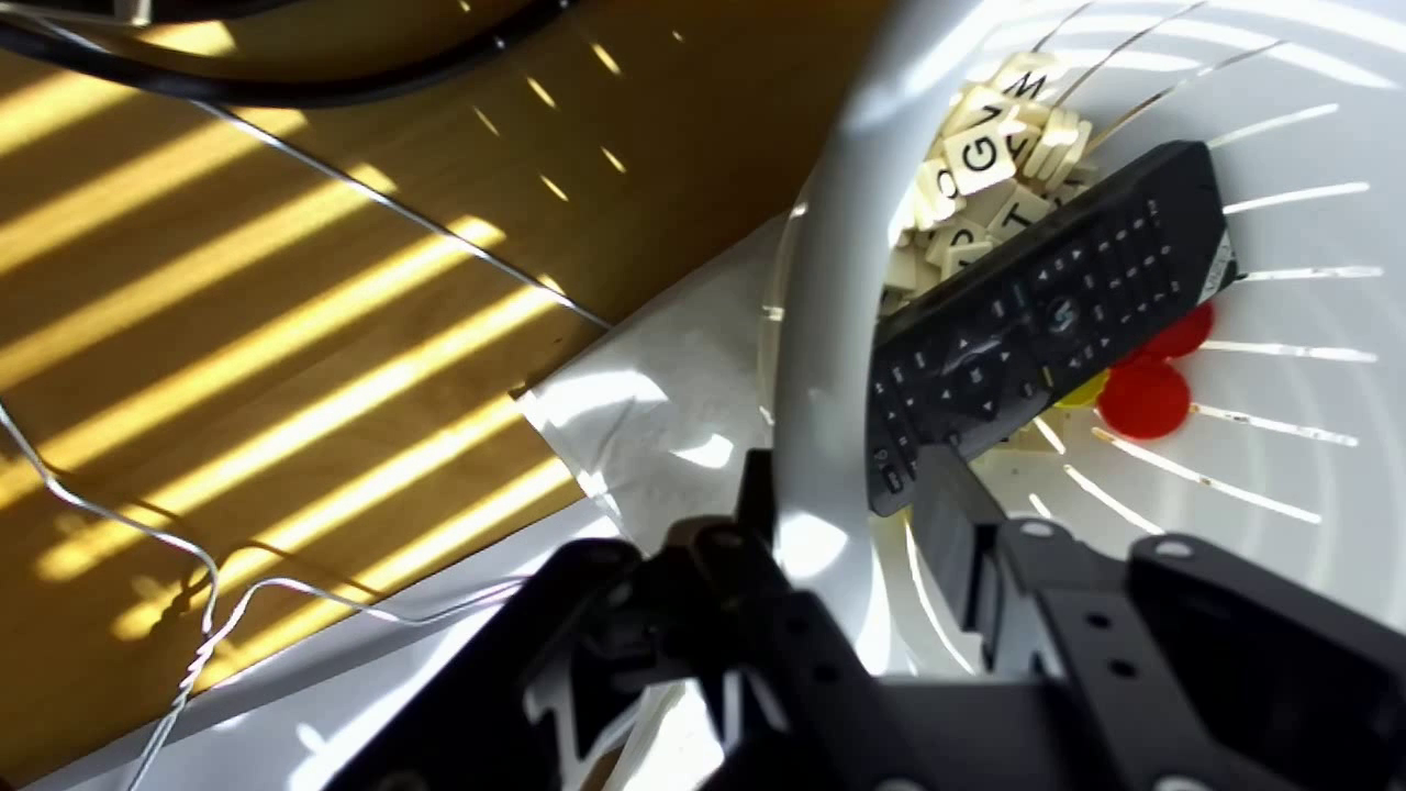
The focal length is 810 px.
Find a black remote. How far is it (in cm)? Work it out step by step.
Location: (1045, 309)
Edges: (989, 253), (1078, 386)
Size in pixels = sqrt((1078 - 989)^2 + (386 - 253)^2) = 160 px
Actual size ≈ 5.4 cm
Distance = focal length * actual size / size in pixels = 810 * 5.4 / 160 = 27.3 cm
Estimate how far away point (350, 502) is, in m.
0.27
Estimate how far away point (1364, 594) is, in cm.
26.1
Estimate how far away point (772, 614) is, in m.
0.10
